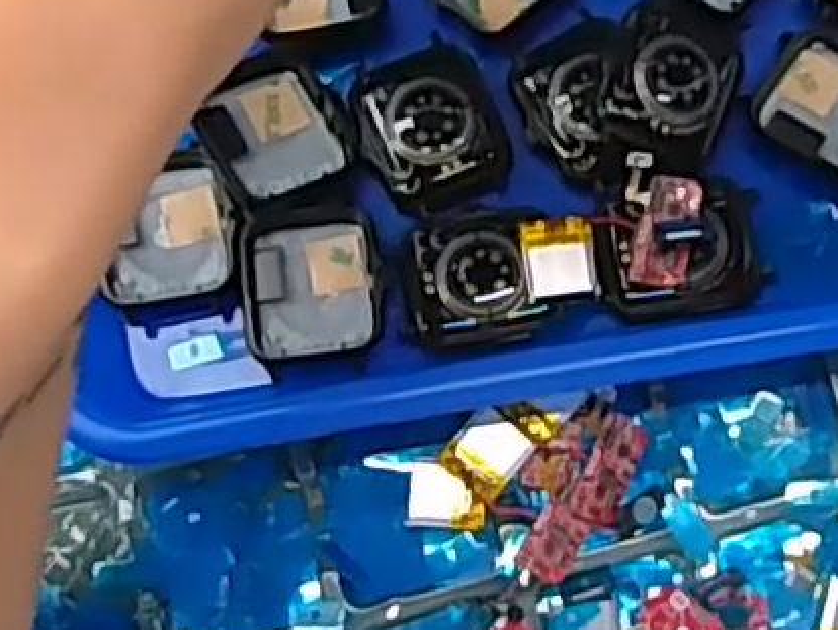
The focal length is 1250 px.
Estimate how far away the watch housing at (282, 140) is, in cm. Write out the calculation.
Edge pixels: (237, 72), (316, 187)
Actual size ≈ 3.8 cm
Size in pixels = √((316 - 237)² + (187 - 72)²) = 140 px
Distance from the camera = focal length × actual size / size in pixels = 1250 × 3.8 / 140 = 33.9 cm
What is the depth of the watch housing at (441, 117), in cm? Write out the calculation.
Edge pixels: (400, 57), (459, 203)
Actual size ≈ 4.3 cm
Size in pixels = √((459 - 400)² + (203 - 57)²) = 157 px
Distance from the camera = focal length × actual size / size in pixels = 1250 × 4.3 / 157 = 34.2 cm
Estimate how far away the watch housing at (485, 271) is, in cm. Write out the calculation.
Edge pixels: (406, 304), (549, 305)
Actual size ≈ 3.8 cm
Size in pixels = √((549 - 406)² + (305 - 304)²) = 143 px
Distance from the camera = focal length × actual size / size in pixels = 1250 × 3.8 / 143 = 33.2 cm
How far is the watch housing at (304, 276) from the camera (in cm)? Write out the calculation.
Edge pixels: (311, 208), (311, 359)
Actual size ≈ 4.0 cm
Size in pixels = 359 - 208 = 151 px
Distance from the camera = focal length × actual size / size in pixels = 1250 × 4.0 / 151 = 33.1 cm
